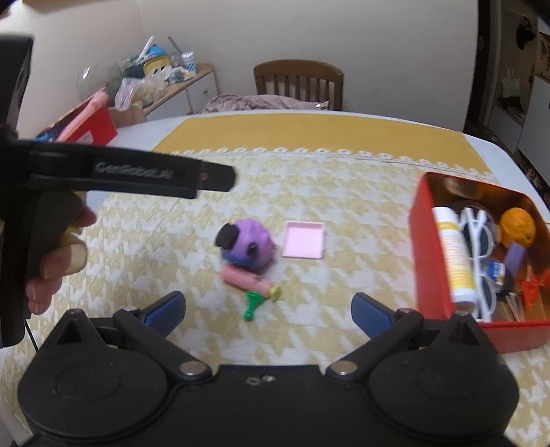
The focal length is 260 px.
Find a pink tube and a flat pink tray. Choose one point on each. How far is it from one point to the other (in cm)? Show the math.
Pink tube: at (245, 280), depth ~ 23.5 cm
Flat pink tray: at (304, 240), depth ~ 27.4 cm
Offset in the image plane ~ 7.0 cm
Depth offset = 27.4 - 23.5 = 3.9 cm
Distance = sqrt(offset in the image plane**2 + depth offset**2) = sqrt(7.0**2 + 3.9**2) = 8.0 cm
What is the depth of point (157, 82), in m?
0.760
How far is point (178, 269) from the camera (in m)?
0.271
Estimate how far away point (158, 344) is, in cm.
6.4
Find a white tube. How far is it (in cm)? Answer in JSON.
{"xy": [454, 253], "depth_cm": 17.9}
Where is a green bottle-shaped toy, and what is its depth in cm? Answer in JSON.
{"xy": [255, 303], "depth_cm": 22.7}
